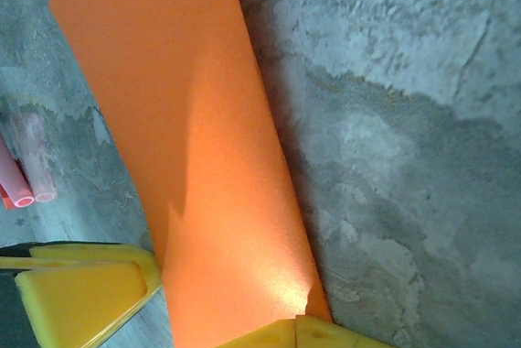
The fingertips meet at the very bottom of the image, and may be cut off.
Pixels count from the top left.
(1) State the lateral offset of the bright orange paper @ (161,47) with respect to the gripper tips.
A. left by 40 millimetres
B. right by 40 millimetres
Solution: A
(2) In gripper-forward terms, how far away is the bright orange paper from the tips?
A. 64 millimetres
B. 45 millimetres
Solution: B
